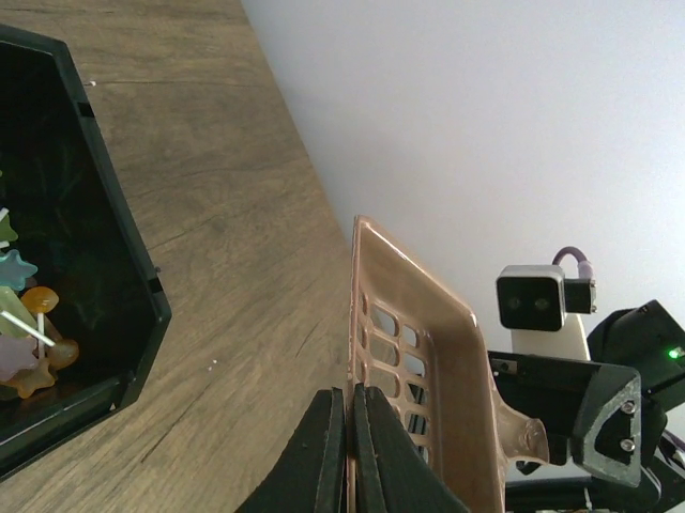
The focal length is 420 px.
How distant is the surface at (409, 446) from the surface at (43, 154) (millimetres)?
Straight line: 231 millimetres.
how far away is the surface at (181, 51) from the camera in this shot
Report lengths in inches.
Around 15.7 inches.
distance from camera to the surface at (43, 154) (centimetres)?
About 20.7 centimetres from the camera.
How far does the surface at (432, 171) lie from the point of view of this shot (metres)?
It's 0.603 metres away.
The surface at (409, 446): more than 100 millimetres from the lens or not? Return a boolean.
False
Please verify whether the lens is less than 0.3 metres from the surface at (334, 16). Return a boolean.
False
